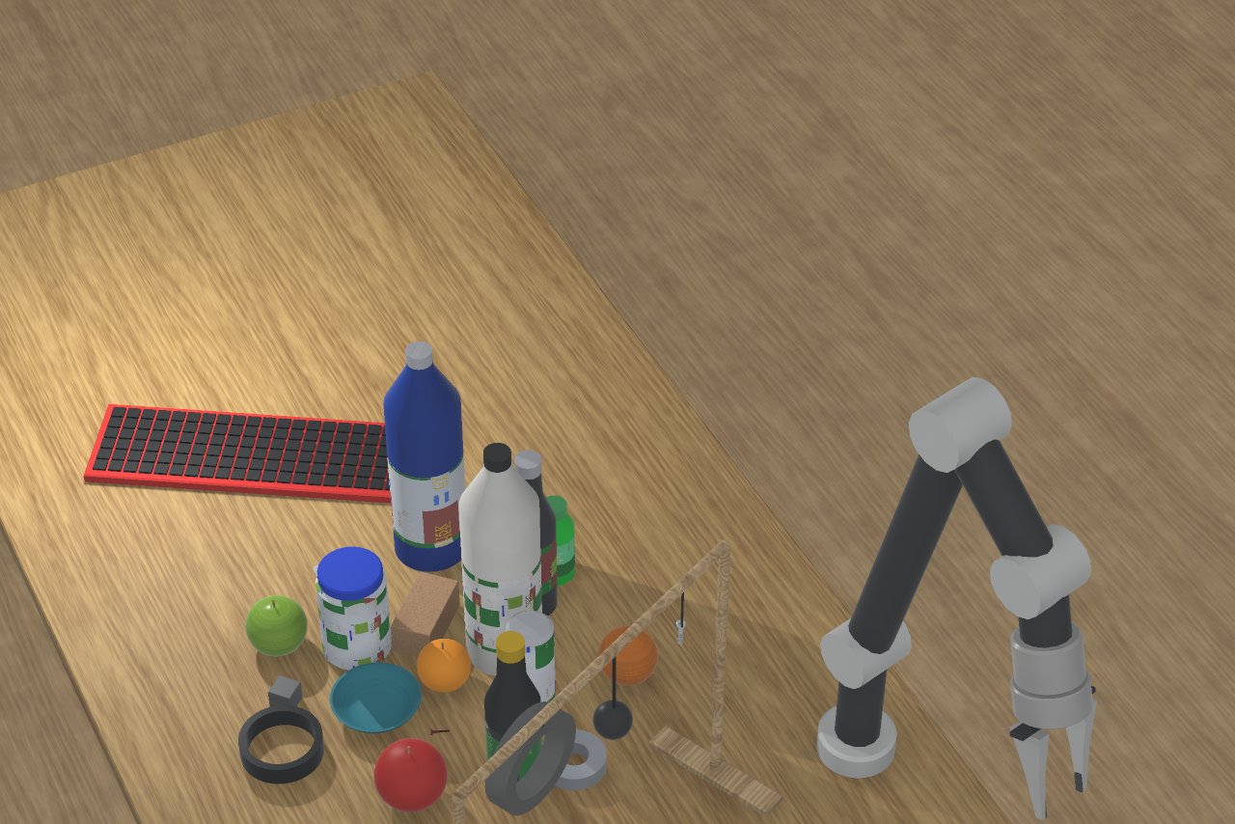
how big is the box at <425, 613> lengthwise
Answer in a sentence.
The longest side of the box at <425, 613> is approximately 0.10m.
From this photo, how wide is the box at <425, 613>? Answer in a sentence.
From the image, the width of the box at <425, 613> is estimated at 0.06m.
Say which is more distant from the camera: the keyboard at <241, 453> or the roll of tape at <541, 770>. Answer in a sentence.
Between the keyboard at <241, 453> and the roll of tape at <541, 770>, the greater distance from the camera belongs to the keyboard.
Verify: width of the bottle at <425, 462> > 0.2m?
no
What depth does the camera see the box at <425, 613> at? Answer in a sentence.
By my estimate, the box at <425, 613> is 3.02m from the camera.
